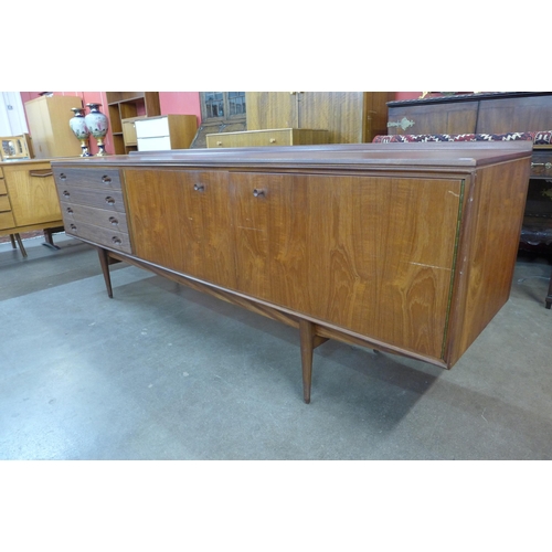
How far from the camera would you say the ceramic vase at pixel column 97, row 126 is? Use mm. ~3951 millimetres.
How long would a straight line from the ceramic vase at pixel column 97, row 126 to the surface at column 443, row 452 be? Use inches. ~130.6 inches.
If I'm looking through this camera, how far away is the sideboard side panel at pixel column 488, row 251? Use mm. ~1465 millimetres.
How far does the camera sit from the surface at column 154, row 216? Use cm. ~218.3 centimetres.
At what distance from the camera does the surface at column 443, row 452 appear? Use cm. ~164.8 centimetres.
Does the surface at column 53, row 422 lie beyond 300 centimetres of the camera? No.
